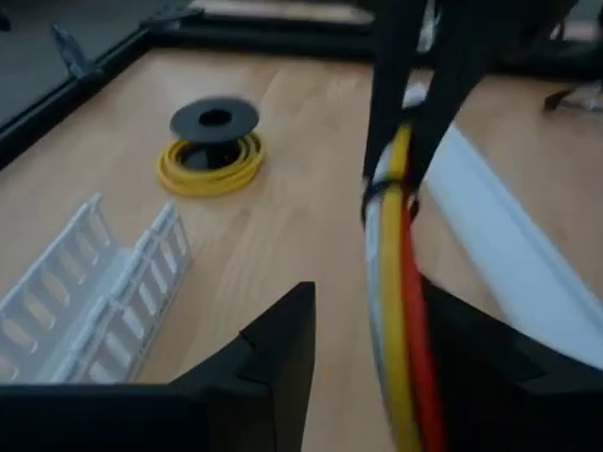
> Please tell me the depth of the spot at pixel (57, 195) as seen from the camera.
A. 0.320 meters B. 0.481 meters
A
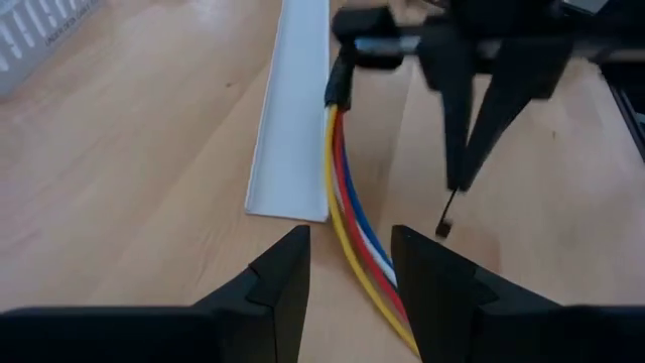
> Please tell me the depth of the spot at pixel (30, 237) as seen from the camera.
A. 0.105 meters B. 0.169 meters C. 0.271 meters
B
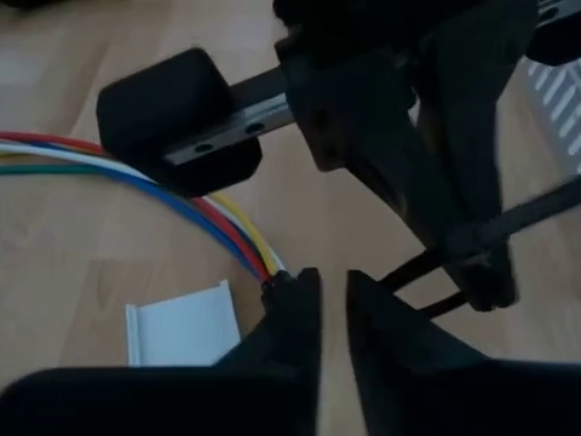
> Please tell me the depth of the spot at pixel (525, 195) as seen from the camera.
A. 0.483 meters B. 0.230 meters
B
